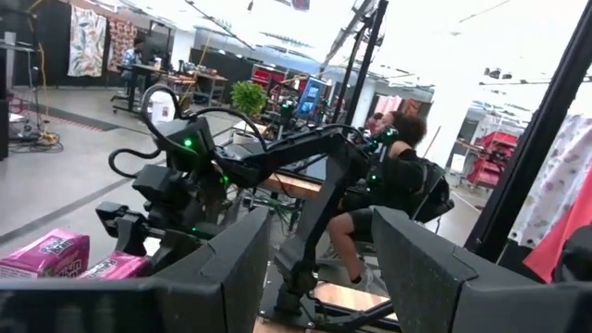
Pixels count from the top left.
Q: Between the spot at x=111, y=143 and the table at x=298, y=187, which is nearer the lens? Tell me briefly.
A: The table at x=298, y=187, I think.
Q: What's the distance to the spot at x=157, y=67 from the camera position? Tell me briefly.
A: Estimated at 5.06 m.
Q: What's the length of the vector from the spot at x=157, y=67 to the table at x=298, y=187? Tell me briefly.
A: Estimated: 4.51 m.
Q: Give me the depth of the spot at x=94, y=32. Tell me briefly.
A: It's roughly 4.46 m from the lens.
